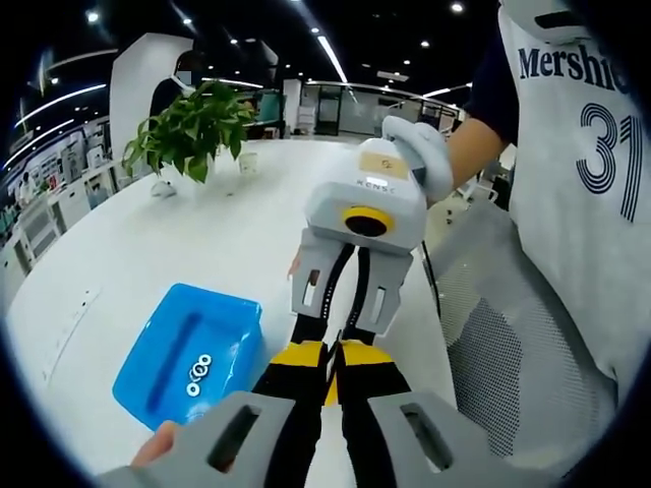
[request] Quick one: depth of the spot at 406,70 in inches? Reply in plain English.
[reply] The spot at 406,70 appears at a camera distance of 148.6 inches.
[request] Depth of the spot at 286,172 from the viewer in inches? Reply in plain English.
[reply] The spot at 286,172 lies at roughly 30.7 inches from the camera.
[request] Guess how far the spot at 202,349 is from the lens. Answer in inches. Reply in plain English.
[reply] The distance from the camera to the spot at 202,349 is 7.8 inches.
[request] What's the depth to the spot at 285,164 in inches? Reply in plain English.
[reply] In camera coordinates, the spot at 285,164 has a depth of 34.8 inches.
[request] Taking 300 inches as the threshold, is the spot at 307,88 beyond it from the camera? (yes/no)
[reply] no
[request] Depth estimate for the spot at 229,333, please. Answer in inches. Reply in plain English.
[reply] The camera sees the spot at 229,333 at a depth of 8.8 inches.
